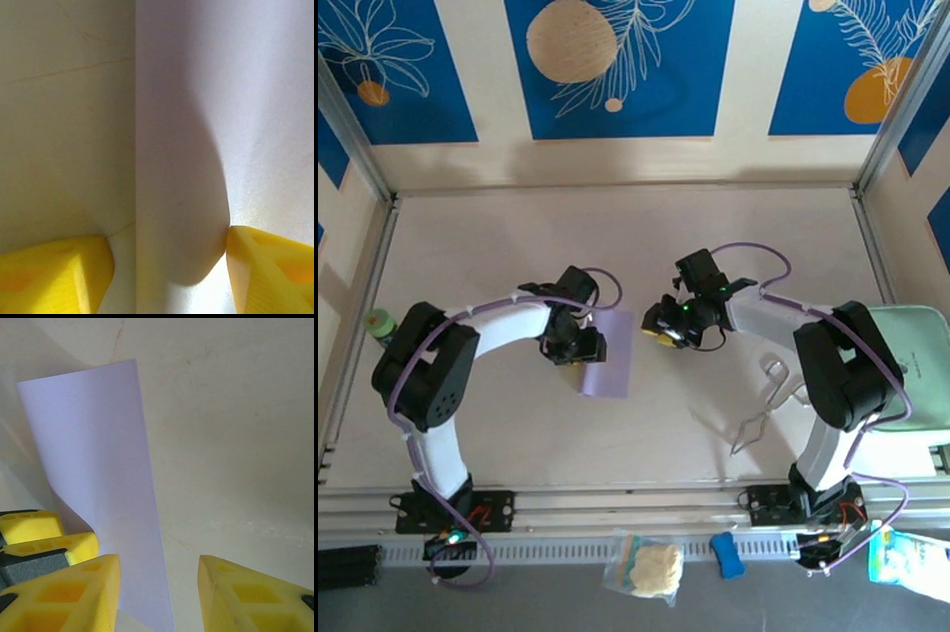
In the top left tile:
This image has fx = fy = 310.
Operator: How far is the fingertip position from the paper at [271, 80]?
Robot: approx. 0.057 m
